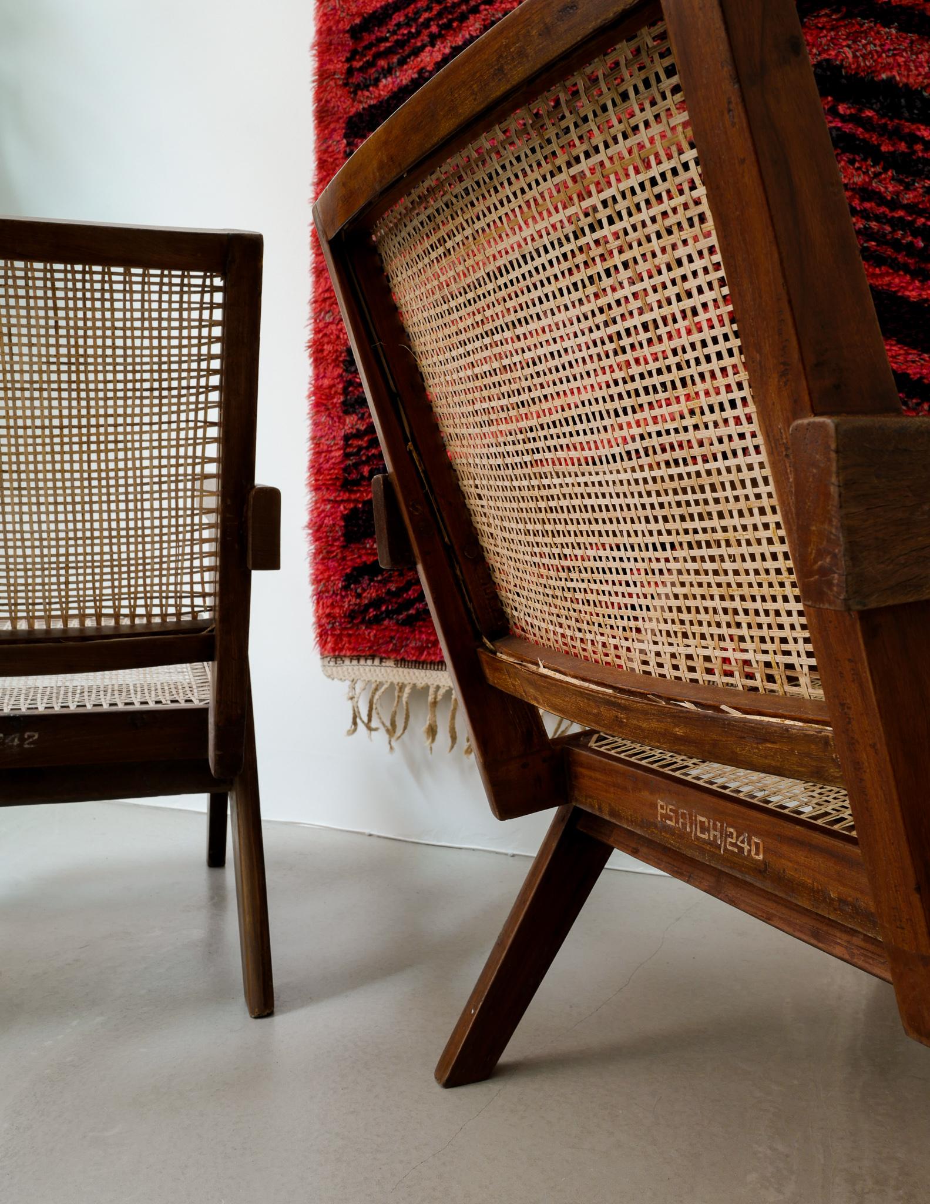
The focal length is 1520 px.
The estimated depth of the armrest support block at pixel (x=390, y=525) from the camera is 5 feet.
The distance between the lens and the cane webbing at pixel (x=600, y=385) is 4 feet.
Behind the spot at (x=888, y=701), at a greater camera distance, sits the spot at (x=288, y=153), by 4 feet.
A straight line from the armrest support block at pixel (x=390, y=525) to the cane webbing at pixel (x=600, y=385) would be 1 foot long.
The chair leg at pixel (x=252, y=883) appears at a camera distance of 5 feet.
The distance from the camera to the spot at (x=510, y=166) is 4 feet.
